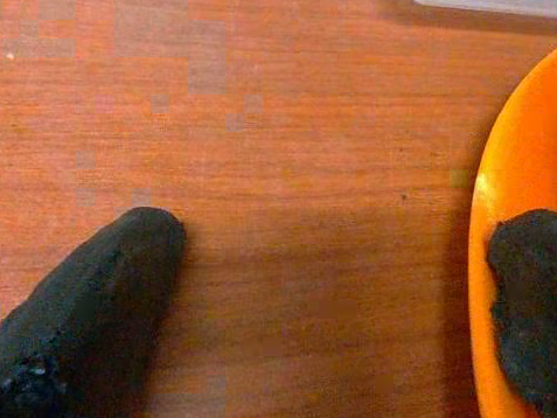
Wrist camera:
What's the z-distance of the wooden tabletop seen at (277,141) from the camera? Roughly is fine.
124 mm
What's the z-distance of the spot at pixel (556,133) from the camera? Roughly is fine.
122 mm
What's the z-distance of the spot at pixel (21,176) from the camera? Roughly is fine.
109 mm
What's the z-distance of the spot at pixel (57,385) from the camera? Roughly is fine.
61 mm
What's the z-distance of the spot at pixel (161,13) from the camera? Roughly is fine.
147 mm
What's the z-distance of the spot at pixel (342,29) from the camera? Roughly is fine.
156 mm
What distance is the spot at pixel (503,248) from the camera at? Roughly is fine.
92 mm
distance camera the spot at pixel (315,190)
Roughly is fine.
118 mm
